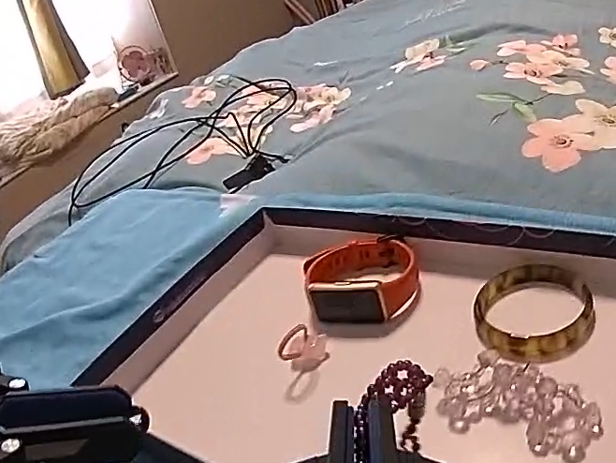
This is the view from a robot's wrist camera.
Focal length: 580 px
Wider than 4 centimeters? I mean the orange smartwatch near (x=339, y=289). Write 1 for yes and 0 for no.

1

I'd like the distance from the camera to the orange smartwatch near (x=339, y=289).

About 30.7 centimeters.

